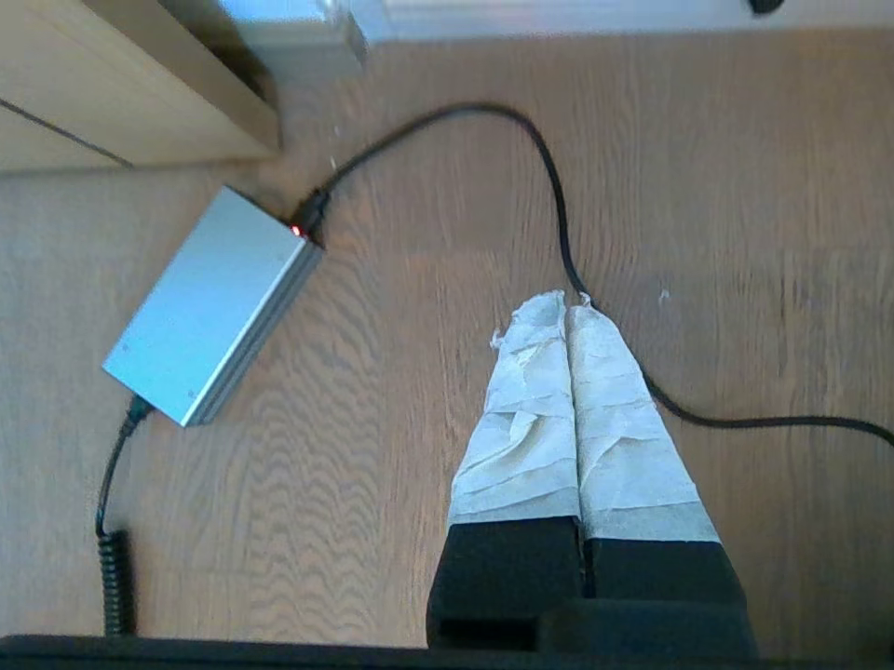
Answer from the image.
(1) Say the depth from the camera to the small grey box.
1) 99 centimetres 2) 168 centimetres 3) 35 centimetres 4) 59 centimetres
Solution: 4
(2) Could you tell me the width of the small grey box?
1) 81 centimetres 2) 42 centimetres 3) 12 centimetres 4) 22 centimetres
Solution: 3
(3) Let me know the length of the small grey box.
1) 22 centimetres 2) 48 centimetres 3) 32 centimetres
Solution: 1
